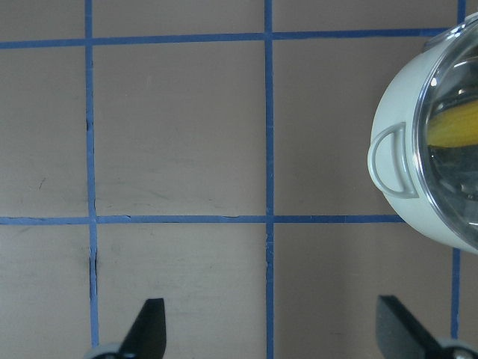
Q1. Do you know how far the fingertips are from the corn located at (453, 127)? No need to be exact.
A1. 12 inches

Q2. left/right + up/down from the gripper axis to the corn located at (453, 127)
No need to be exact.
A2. 8 inches to the right; 4 inches up

